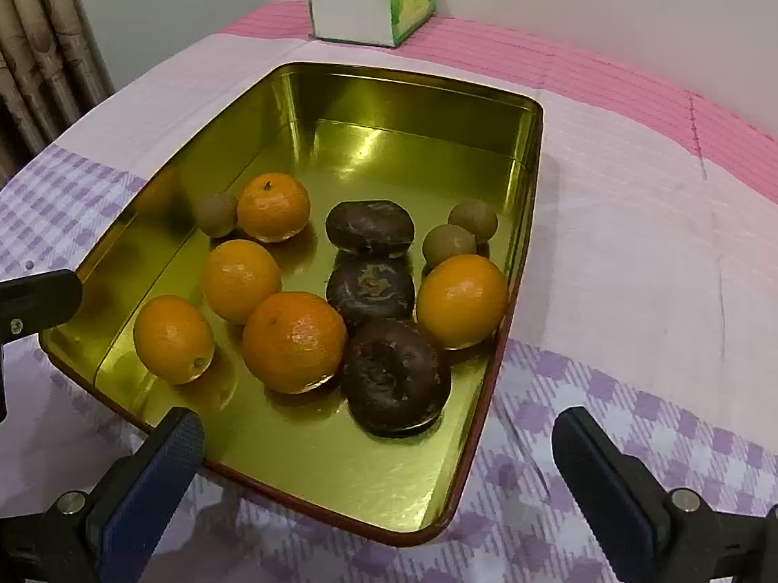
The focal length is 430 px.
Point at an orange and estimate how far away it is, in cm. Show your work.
Pixel: (295, 336)
Edges: (258, 378), (330, 306)
Apparent size = √((330 - 258)² + (378 - 306)²) = 102 px
True size ≈ 3.9 cm
Depth = focal length · true size / apparent size = 430 · 3.9 / 102 = 16.4 cm
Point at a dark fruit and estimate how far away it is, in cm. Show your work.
Pixel: (394, 382)
Edges: (395, 320), (395, 435)
Apparent size = 435 - 320 = 115 px
True size ≈ 4.3 cm
Depth = focal length · true size / apparent size = 430 · 4.3 / 115 = 16.1 cm
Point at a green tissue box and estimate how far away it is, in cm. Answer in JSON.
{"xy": [372, 6], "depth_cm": 34.3}
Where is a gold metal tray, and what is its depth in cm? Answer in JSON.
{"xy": [425, 143], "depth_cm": 26.5}
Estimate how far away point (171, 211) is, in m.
0.205
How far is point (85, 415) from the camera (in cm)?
16.3
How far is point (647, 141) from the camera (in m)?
0.277
